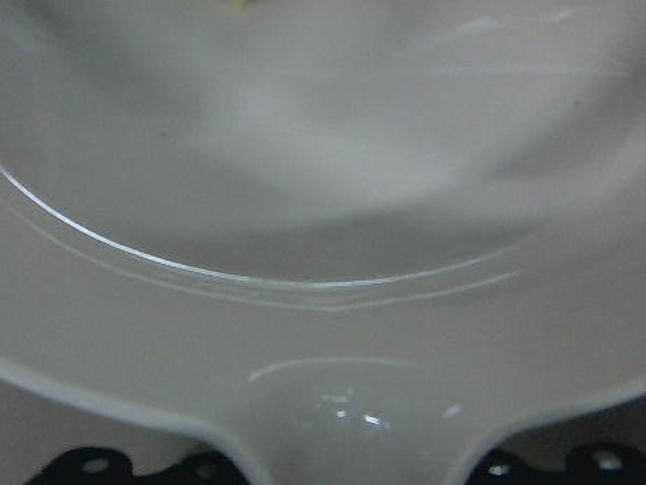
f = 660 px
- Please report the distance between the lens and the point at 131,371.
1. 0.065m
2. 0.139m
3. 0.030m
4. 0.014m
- 2.
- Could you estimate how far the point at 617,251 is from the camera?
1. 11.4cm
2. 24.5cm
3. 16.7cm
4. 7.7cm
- 3.
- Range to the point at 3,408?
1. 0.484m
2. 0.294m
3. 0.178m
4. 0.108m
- 3.
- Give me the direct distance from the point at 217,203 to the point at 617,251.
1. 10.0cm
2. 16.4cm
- 1.
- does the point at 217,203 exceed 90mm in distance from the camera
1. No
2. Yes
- 2.
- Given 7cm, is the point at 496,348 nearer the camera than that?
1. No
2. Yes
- 1.
